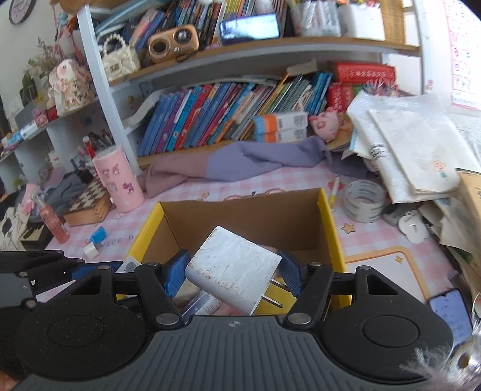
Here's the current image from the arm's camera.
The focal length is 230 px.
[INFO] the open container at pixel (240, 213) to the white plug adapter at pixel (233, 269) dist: 7.8 in
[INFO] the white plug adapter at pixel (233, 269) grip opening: 1.7 in
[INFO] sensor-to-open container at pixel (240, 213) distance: 12.4 in
